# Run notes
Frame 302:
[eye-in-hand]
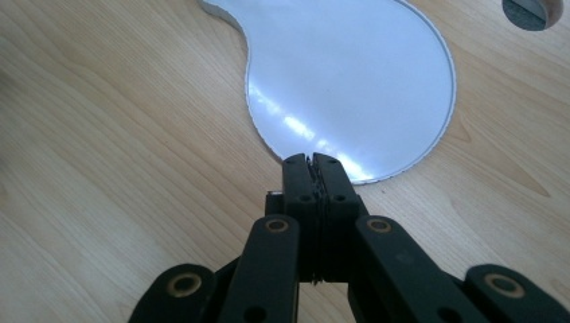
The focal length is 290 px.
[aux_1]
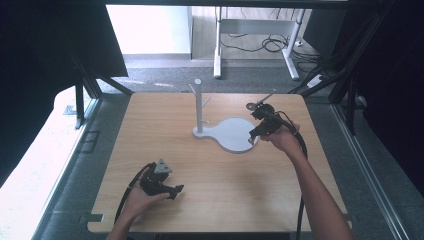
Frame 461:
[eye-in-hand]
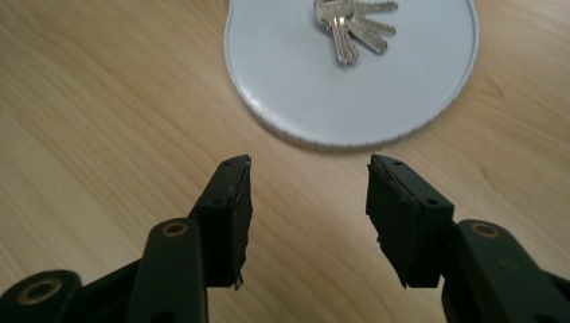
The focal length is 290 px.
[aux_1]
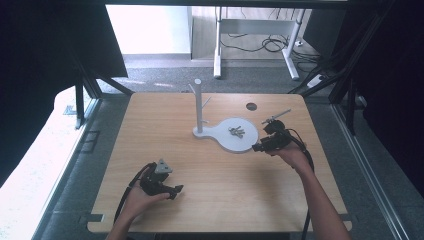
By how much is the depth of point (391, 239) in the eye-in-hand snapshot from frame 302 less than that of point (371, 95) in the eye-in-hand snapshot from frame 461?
12.0 cm
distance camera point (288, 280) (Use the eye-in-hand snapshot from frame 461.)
17.6 cm
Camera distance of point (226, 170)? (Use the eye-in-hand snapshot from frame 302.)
24.4 cm
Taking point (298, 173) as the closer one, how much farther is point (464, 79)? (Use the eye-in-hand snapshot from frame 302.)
14.3 cm
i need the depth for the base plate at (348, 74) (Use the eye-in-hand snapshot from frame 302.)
23.9 cm
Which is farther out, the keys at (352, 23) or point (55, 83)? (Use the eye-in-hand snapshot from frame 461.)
Point (55, 83)
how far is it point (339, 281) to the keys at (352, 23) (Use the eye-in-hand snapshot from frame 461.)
16.8 cm
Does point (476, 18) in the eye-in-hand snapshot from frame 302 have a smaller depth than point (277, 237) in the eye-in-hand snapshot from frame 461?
No
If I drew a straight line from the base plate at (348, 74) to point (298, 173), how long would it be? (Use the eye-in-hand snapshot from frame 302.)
16.3 cm
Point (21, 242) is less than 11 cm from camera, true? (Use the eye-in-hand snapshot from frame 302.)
No
